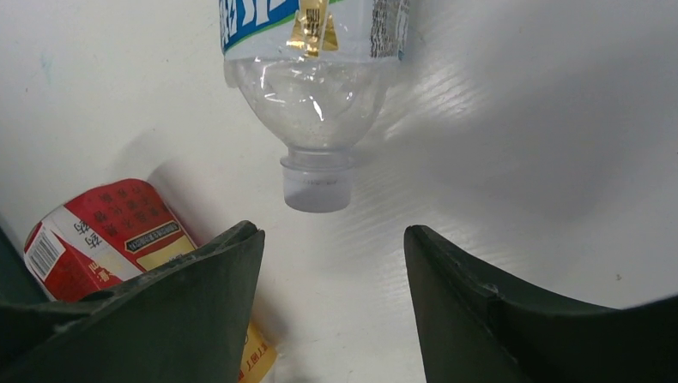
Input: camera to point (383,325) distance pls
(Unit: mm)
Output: 205
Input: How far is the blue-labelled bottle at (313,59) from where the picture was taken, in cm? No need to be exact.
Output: 12
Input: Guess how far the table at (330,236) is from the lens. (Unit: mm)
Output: 202
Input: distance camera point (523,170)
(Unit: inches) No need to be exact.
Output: 6
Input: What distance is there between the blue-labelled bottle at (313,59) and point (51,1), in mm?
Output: 226
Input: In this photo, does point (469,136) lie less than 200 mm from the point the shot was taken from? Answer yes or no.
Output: yes
